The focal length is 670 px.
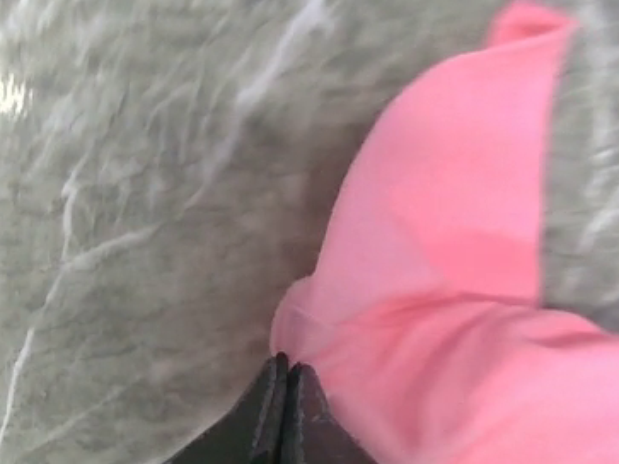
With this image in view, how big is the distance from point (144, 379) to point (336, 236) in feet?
0.259

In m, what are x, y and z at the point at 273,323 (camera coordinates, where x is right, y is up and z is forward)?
(-0.012, -0.032, 0.229)

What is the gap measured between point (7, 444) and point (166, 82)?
0.402ft

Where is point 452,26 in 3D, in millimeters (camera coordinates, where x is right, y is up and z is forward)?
(50, 71, 241)

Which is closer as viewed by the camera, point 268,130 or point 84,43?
point 84,43

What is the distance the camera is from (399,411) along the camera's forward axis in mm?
208

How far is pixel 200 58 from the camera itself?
211 millimetres

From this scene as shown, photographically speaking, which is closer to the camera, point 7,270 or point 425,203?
point 7,270

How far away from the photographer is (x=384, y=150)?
0.227 meters

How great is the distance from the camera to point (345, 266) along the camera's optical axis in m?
0.216

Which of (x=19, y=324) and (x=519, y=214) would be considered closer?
(x=19, y=324)

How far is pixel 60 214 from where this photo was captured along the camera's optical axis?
0.202m

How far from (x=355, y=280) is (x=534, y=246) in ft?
0.241

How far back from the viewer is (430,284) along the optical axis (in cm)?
22.4

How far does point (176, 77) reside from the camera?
0.687 feet

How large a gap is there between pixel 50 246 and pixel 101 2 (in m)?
0.073

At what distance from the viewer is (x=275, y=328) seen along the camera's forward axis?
0.228 metres

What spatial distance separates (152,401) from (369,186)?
0.101 m

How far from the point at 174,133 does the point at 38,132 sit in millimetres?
39

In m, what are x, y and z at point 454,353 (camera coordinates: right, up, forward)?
(0.048, -0.040, 0.218)

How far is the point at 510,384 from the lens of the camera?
0.217 m

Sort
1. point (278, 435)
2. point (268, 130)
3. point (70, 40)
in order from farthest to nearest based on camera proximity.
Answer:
point (268, 130)
point (70, 40)
point (278, 435)

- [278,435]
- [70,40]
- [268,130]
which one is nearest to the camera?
[278,435]
